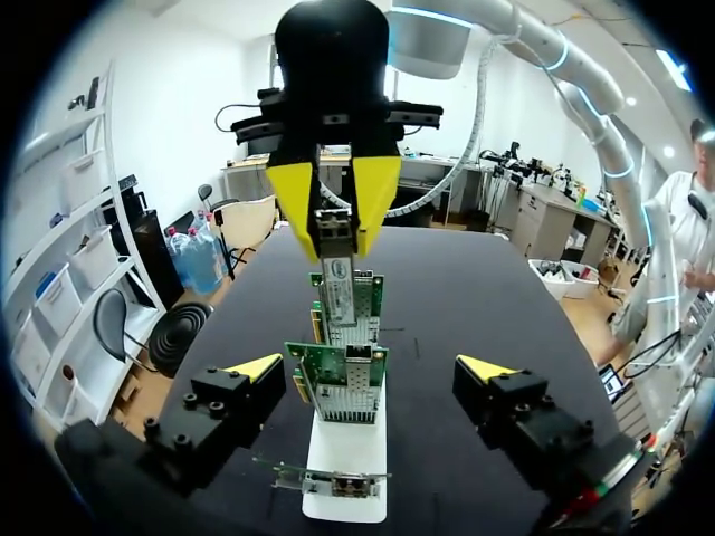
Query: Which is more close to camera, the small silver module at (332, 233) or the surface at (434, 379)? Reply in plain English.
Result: It's the small silver module at (332, 233).
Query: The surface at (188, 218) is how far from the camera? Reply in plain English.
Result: Maybe 175.3 cm.
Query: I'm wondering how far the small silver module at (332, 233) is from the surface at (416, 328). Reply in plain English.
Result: The distance is about 25.9 cm.
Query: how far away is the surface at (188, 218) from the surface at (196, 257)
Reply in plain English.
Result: About 78.3 cm apart.
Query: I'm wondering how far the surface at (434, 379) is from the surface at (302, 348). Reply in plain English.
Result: The distance is about 20.4 cm.
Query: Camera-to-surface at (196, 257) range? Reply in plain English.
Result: Close to 135.2 cm.
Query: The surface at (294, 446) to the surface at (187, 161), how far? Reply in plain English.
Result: The distance is about 256.9 cm.
